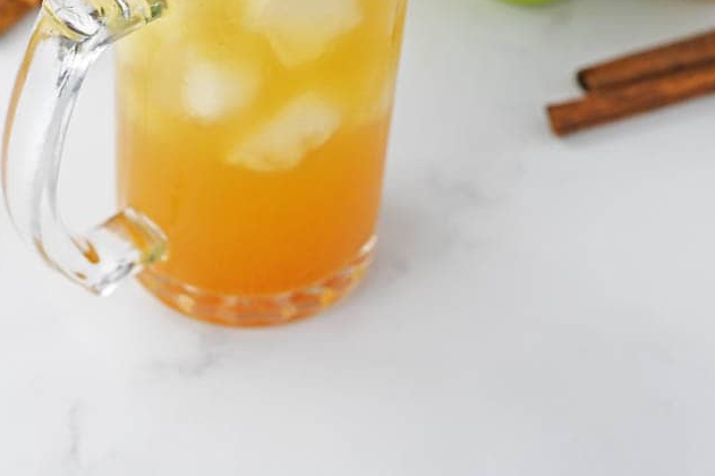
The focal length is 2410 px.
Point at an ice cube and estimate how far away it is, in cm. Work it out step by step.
Position in the image: (288, 135)
Opposite edges: (229, 163), (337, 107)
Apparent span = √((337 − 229)² + (163 − 107)²) = 122 px
Real span ≈ 3.2 cm
Depth = focal length × real span ÷ apparent span = 2410 × 3.2 ÷ 122 = 63.2 cm
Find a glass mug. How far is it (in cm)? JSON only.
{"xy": [222, 91], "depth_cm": 62.5}
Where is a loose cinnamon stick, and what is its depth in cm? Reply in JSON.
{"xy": [645, 95], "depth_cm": 74.5}
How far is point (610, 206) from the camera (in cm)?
71.5
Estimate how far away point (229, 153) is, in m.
0.637
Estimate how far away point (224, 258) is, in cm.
66.0
